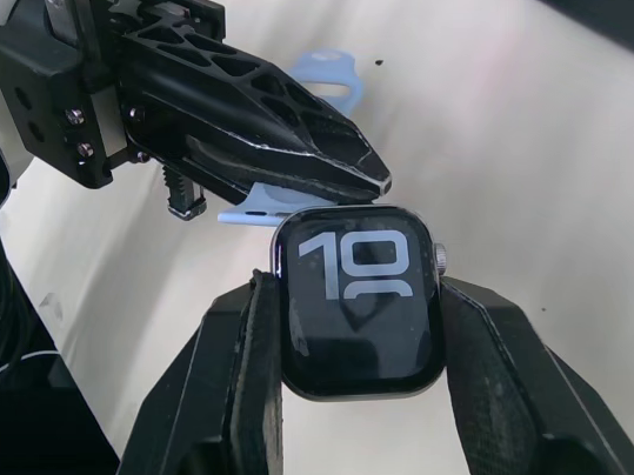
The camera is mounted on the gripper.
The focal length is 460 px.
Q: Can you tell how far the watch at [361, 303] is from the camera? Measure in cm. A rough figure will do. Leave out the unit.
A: 9
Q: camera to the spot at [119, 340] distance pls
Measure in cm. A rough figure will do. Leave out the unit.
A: 28
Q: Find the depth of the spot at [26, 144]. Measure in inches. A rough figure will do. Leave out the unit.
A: 5
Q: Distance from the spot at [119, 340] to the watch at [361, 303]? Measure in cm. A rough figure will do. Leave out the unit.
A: 23
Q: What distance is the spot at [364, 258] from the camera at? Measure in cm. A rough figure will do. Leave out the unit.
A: 10
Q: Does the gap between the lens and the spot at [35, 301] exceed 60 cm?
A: no
